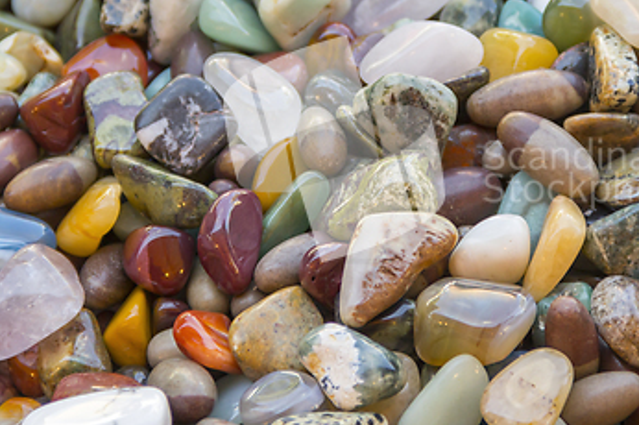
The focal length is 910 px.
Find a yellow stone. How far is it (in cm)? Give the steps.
Position in the image: (554, 246)
Opposite edges: (534, 298), (573, 202)
Size in pixels = √((573 − 534)² + (298 − 202)²) = 104 px
True size ≈ 2.2 cm
Depth = focal length × true size ÷ size in pixels = 910 × 2.2 ÷ 104 = 19.3 cm
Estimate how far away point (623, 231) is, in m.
0.194
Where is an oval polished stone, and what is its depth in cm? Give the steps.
Position in the image: (529, 97)
Opposite edges: (468, 106), (586, 87)
Size in pixels = √((586 − 468)² + (106 − 87)²) = 120 px
True size ≈ 2.8 cm
Depth = focal length × true size ÷ size in pixels = 910 × 2.8 ÷ 120 = 21.2 cm
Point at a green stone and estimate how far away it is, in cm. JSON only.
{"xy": [638, 244], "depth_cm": 19.4}
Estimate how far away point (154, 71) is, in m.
0.246
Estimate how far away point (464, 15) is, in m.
0.238
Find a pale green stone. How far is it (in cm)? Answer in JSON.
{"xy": [444, 409], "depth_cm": 17.6}
